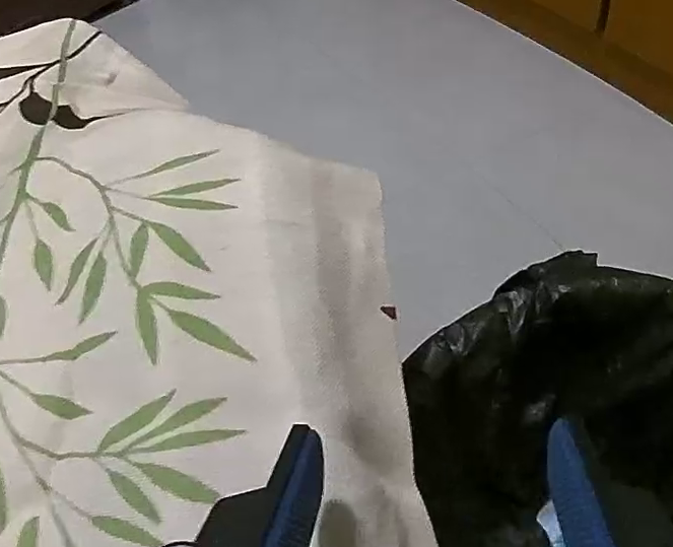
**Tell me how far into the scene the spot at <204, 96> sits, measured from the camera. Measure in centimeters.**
141.5

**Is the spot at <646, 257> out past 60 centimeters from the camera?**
yes

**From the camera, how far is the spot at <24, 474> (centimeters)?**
13.7

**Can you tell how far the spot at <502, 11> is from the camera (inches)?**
60.2

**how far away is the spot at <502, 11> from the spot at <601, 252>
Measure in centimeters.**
87.0

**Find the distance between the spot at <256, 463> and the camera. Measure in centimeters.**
13.7

